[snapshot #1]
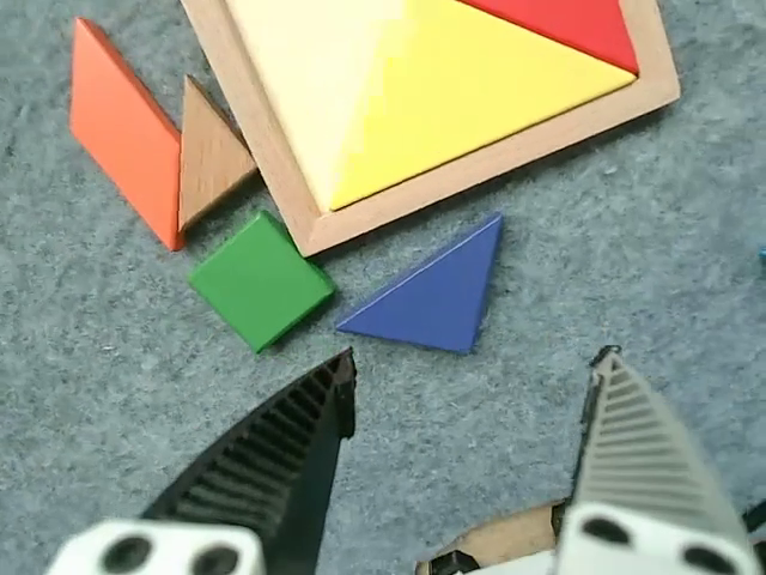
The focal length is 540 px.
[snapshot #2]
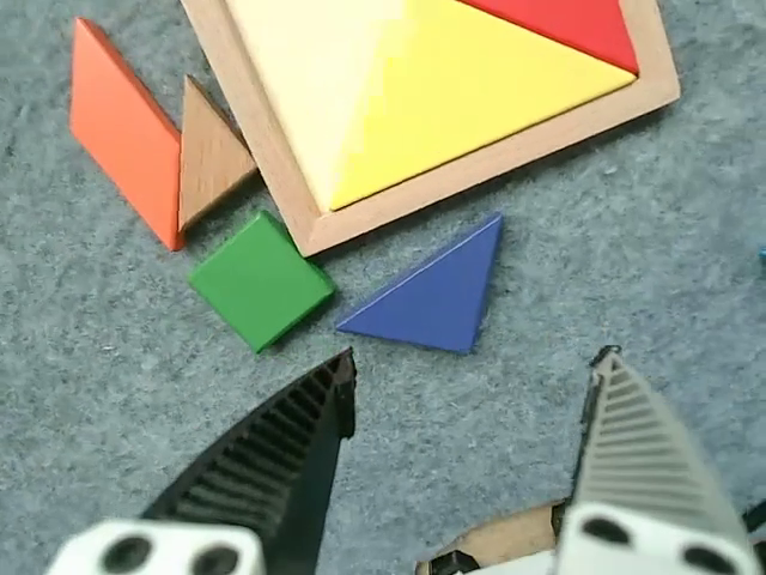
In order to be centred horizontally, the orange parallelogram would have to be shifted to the right.
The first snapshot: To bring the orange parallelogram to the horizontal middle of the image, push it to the right.
